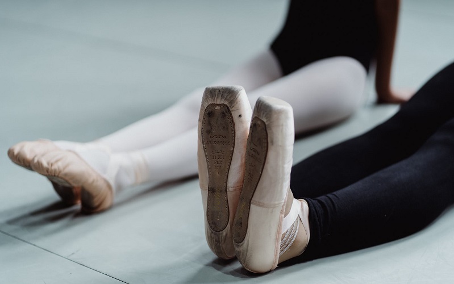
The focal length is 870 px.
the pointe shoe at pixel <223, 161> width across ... 2.5 inches
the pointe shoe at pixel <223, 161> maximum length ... 9.1 inches
